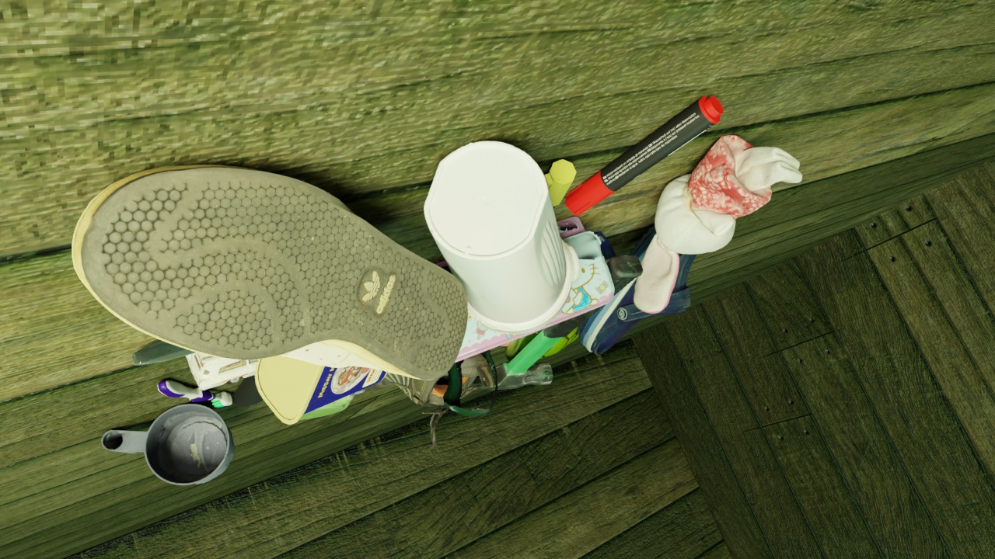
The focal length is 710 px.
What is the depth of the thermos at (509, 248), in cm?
50.4
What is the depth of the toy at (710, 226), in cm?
67.3
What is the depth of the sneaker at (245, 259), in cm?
39.1
